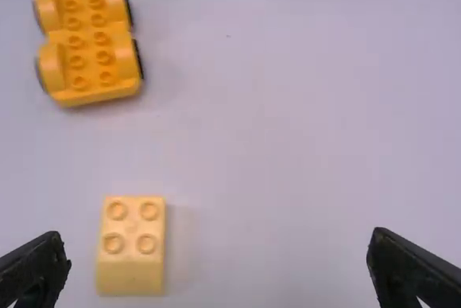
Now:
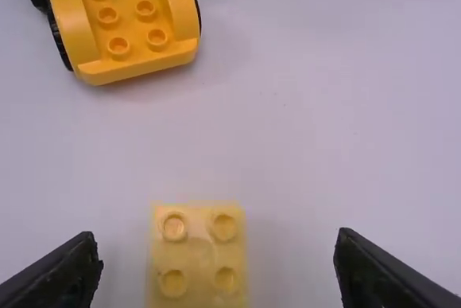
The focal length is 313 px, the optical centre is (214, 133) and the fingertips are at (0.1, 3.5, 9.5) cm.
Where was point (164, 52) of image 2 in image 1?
[110, 87]
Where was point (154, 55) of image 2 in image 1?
[104, 88]
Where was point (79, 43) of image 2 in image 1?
[52, 78]
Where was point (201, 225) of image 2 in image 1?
[134, 209]
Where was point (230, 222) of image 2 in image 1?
[152, 207]
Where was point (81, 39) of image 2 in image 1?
[54, 76]
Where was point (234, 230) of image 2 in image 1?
[154, 212]
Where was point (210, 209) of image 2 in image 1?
[141, 199]
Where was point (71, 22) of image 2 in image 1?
[48, 65]
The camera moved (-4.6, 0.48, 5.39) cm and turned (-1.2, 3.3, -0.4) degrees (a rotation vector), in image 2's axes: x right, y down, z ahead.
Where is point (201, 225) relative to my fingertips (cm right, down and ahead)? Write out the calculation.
Same point in image 1: (134, 209)
Lens distortion: small
Without the rotation = (134, 209) rotated by (1.2, -3.3, 0.4) degrees = (114, 203)
Shift in x = 114 - 201 = -87 px
Pixels from centre = 114 - 214 = -100 px
Depth = (focal length × move right - pixels from centre × move ahead) / shift = (313 × (-4.6) - (-100) × 5.39) / (-87) = (-1439.8 - (-539)) / (-87) = -900.8 / (-87) = 10.4 cm
Right of the camera = (x - centre x) × depth / focal length = (201 - 214) × 10.4 / 313 = -0.4 cm
Down from the camera = (y - centre y) × depth / focal length = (225 - 133) × 10.4 / 313 = 3.1 cm
From the fingertips = (right, down, depth) - fingertips = (-0.4, 3.1, 10.4) - (0.1, 3.5, 9.5) = (-0.5, -0.4, 0.9) cm
Is that point where the fingertips would close? maybe
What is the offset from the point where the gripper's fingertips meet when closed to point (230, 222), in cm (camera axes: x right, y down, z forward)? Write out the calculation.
Same point in image 1: (152, 207)
Lens distortion: small
Without the rotation = (152, 207) rotated by (1.2, -3.3, 0.4) degrees = (133, 201)
Shift in x = 133 - 230 = -97 px
Pixels from centre = 133 - 214 = -81 px
Depth = (focal length × move right - pixels from centre × move ahead) / shift = (313 × (-4.6) - (-81) × 5.39) / (-97) = (-1439.8 - (-436.59)) / (-97) = -1003.21 / (-97) = 10.3 cm
Right of the camera = (x - centre x) × depth / focal length = (230 - 214) × 10.3 / 313 = 0.5 cm
Down from the camera = (y - centre y) × depth / focal length = (222 - 133) × 10.3 / 313 = 2.9 cm
From the fingertips = (right, down, depth) - fingertips = (0.5, 2.9, 10.3) - (0.1, 3.5, 9.5) = (0.4, -0.6, 0.8) cm
Is that point where the fingertips would close? maybe
